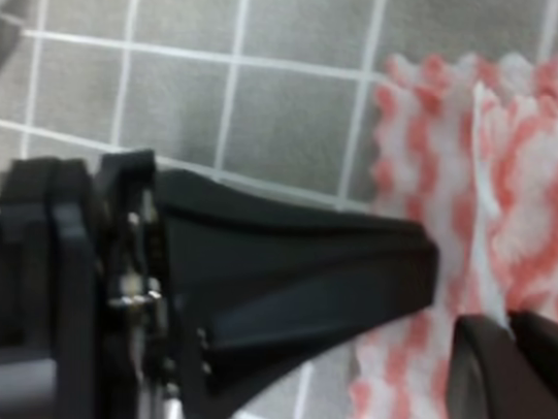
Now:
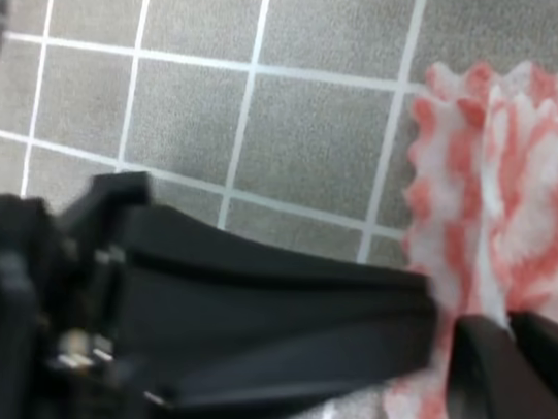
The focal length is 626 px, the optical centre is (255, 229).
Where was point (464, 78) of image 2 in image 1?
[420, 68]
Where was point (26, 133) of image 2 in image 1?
[23, 122]
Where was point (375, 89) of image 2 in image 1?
[343, 78]
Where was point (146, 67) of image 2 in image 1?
[137, 59]
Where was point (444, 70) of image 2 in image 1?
[402, 61]
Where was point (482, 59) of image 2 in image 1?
[434, 51]
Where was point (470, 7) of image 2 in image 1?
[424, 6]
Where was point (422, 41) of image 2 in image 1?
[383, 36]
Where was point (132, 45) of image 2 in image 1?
[123, 39]
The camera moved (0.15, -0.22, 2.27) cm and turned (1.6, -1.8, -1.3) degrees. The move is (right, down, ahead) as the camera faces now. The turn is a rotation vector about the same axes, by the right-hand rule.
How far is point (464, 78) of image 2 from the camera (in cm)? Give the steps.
Same point in image 1: (420, 68)
Lens distortion: small
Corrected for the turn = (420, 68) rotated by (-1.6, 1.8, 1.3) degrees = (443, 89)
Shift in x = 443 - 464 = -21 px
Pixels from centre = 443 - 255 = 188 px
Depth = (focal length * move right - pixels from centre * move ahead) / shift = (626 * 0.15 - 188 * 2.27) / (-21) = (93.9 - 426.76) / (-21) = -332.86 / (-21) = 15.9 cm
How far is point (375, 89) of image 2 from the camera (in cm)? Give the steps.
Same point in image 1: (343, 78)
Lens distortion: small
Corrected for the turn = (343, 78) rotated by (-1.6, 1.8, 1.3) degrees = (366, 98)
Shift in x = 366 - 375 = -9 px, too small to triangulate
Estimated depth: about 16.8 cm
